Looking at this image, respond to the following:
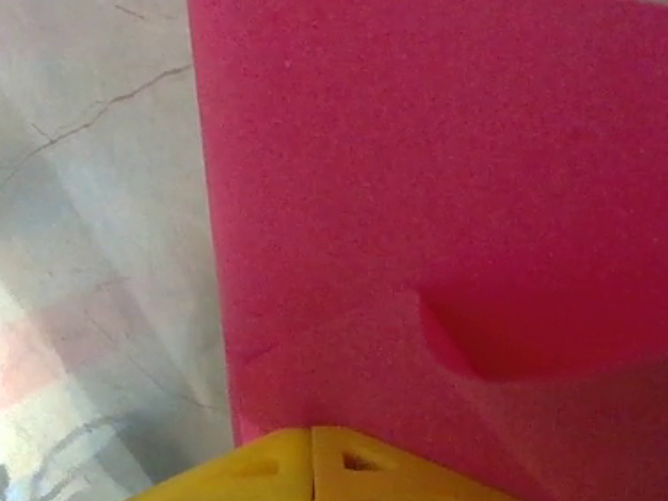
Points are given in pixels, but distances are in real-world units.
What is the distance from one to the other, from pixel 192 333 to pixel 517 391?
0.198 ft

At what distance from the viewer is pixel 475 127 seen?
57 millimetres

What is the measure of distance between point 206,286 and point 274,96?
39 mm

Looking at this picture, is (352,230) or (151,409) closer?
(352,230)

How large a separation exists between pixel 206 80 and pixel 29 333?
0.131 metres

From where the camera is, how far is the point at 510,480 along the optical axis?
0.235ft

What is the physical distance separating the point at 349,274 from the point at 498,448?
23mm

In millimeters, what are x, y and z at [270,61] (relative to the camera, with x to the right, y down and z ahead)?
(-7, -20, 71)

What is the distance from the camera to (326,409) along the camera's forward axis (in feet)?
0.294

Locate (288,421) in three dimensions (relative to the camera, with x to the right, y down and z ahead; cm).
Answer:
(-0.6, 2.3, 9.7)

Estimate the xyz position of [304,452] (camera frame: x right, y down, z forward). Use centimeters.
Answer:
(-0.4, 2.4, 8.4)

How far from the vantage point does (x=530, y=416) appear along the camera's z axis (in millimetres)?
67

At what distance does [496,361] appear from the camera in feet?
0.220

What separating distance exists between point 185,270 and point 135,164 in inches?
0.70

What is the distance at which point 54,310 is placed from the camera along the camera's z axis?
160 mm

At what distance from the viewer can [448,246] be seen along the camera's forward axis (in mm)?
65

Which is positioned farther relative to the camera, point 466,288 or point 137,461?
point 137,461

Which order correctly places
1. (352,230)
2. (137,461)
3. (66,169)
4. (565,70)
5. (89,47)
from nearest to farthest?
(565,70) → (352,230) → (89,47) → (66,169) → (137,461)

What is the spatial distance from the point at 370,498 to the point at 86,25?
0.074 meters

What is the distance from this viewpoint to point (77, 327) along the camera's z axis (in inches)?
6.04

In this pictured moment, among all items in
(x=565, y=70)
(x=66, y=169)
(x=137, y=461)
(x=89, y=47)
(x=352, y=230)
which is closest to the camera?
(x=565, y=70)

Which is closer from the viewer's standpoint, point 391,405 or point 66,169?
point 391,405

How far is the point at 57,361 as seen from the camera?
0.175 m
